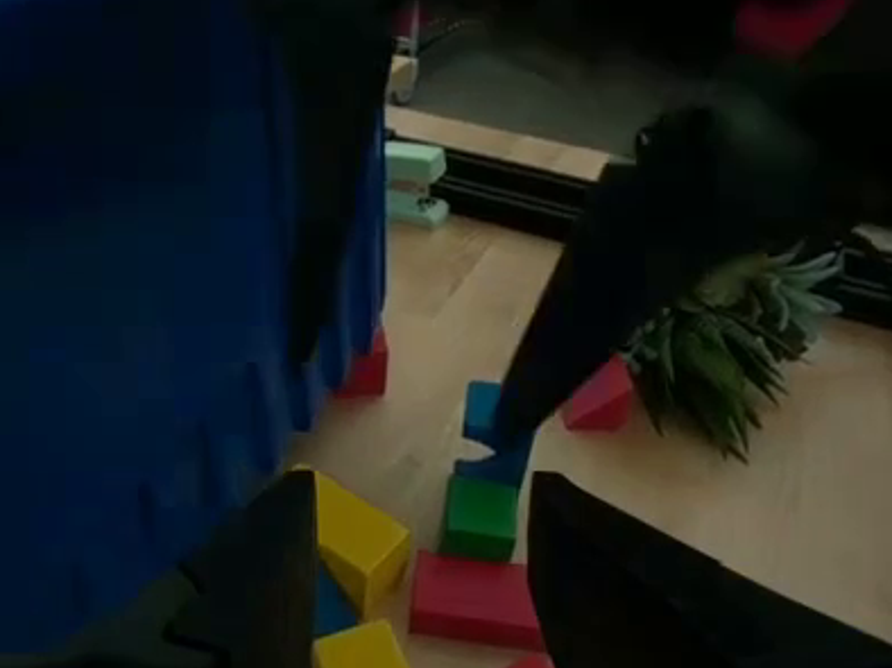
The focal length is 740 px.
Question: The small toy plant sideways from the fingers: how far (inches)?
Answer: Right by 6.6 in

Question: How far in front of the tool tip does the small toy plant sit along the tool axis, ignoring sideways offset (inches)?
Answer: About 10.2 in

